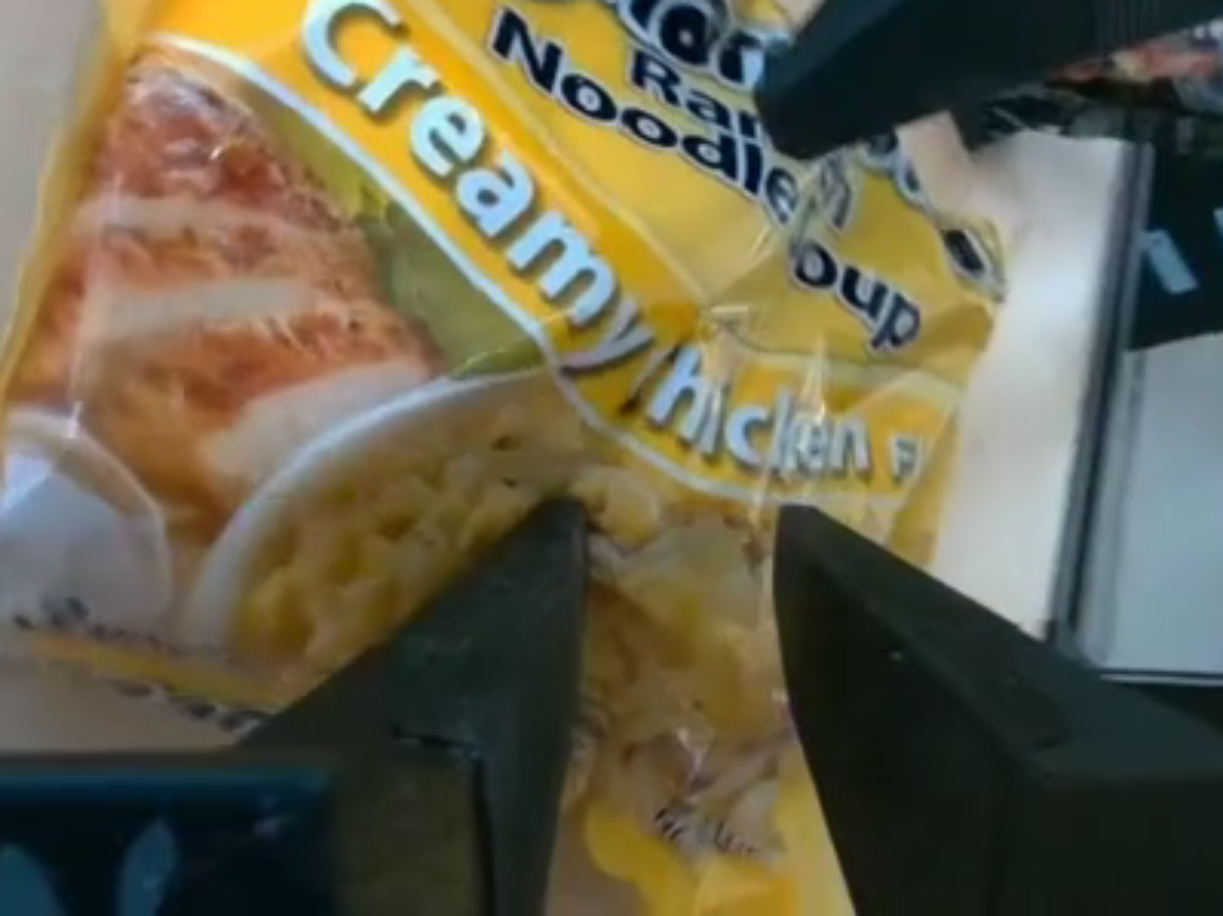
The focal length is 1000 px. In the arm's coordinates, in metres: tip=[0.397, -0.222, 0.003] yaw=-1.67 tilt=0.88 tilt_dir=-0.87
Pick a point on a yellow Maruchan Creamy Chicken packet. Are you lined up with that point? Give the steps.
Yellow Maruchan Creamy Chicken packet: pixel (442, 283)
Where the gripper would land if it went straight down: (676, 547)
Gap right in the image ≈ -0.036 m
Gap up in the image ≈ 0.021 m
Image right, in the arm's axes = (cos(yaw), sin(yaw)) = (cos(-1.67), sin(-1.67)) = (-0.099, -0.995)
Image up, in the arm's axes = (-sin(yaw), cos(yaw)) = (0.995, -0.099)
Move = gap right × image right + gap up × image up = -0.036 × (-0.099, -0.995) + 0.021 × (0.995, -0.099) = (0.024, 0.034) m
New position = tip + move = (0.397, -0.222) + (0.024, 0.034) = (0.421, -0.188) m
Distance to move = √(0.024² + 0.034²) = 0.042 m
Lined up (within 0.02 m)? 0.042 ≥ 0.02, so no
